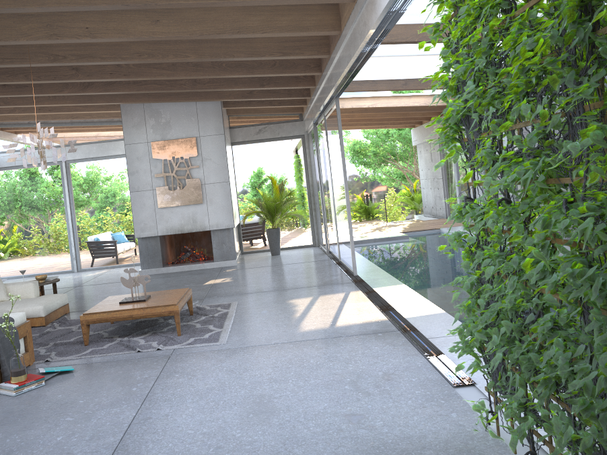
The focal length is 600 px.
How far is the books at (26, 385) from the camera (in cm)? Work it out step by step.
Opposite edges: (0, 389), (44, 382)
Actual size: about 38.2 cm
Apparent size = sqrt((44 - 0)^2 + (389 - 382)^2) = 45 px
Distance = focal length * actual size / apparent size = 600 * 38.2 / 45 = 509.3 cm
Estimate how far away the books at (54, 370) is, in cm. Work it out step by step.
Opposite edges: (38, 371), (73, 368)
Actual size: about 31.7 cm
Apparent size = sqrt((73 - 38)^2 + (371 - 368)^2) = 35 px
Distance = focal length * actual size / apparent size = 600 * 31.7 / 35 = 543.4 cm
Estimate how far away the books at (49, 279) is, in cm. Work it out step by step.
Opposite edges: (37, 280), (59, 278)
Actual size: about 33.2 cm
Apparent size = sqrt((59 - 37)^2 + (280 - 278)^2) = 22 px
Distance = focal length * actual size / apparent size = 600 * 33.2 / 22 = 905.5 cm
